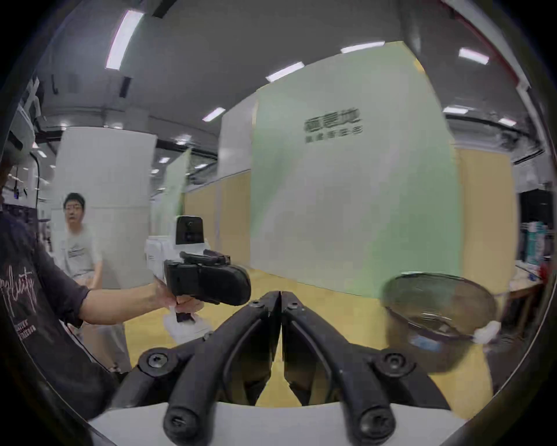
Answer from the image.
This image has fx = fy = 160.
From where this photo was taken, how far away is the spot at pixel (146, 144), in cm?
Close to 124 centimeters.
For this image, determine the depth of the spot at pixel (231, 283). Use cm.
Somewhere near 15 centimeters.
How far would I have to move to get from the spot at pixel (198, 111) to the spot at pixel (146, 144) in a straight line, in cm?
About 500 centimeters.
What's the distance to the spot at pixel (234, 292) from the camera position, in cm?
15 centimeters or so.
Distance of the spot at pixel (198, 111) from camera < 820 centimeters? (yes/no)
yes
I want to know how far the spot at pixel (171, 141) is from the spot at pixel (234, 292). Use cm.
Close to 666 centimeters.
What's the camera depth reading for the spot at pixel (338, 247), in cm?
Close to 70 centimeters.
